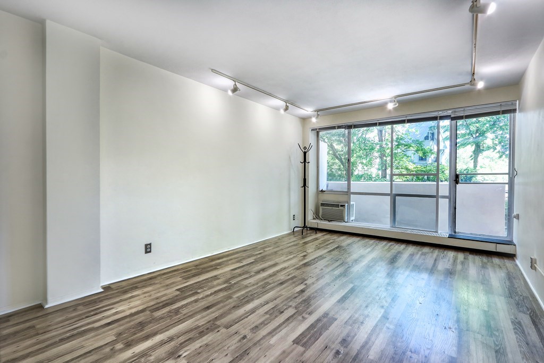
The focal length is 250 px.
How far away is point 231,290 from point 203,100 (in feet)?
8.92

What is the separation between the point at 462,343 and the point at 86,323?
9.73 feet

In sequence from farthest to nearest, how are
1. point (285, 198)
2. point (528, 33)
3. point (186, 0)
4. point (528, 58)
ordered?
point (285, 198) → point (528, 58) → point (528, 33) → point (186, 0)

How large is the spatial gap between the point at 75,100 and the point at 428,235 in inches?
220

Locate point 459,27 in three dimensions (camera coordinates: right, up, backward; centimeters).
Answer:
(178, 146, -234)

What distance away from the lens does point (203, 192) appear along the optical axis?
379 cm

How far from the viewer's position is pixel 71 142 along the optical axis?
2.46m

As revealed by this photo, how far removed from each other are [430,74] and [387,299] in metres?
3.01

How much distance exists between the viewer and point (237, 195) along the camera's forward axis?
14.3ft

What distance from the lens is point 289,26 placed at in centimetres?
233

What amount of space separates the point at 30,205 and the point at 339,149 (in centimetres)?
531

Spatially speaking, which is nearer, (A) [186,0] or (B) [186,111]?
(A) [186,0]

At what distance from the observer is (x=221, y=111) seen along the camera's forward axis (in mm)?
4059

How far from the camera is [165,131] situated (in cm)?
330

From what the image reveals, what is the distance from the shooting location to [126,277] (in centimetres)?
294

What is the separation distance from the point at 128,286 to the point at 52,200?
1178mm

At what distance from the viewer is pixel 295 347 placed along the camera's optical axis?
1.76 metres

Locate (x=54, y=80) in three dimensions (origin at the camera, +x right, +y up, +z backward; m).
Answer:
(-2.08, 0.96, -2.36)

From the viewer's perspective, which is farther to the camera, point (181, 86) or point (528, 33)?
point (181, 86)

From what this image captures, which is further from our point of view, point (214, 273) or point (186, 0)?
point (214, 273)

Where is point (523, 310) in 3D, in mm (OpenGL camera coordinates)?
(2334, -1198, -2291)

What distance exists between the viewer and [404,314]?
2217 millimetres

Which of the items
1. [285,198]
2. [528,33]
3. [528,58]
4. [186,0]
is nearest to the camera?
[186,0]
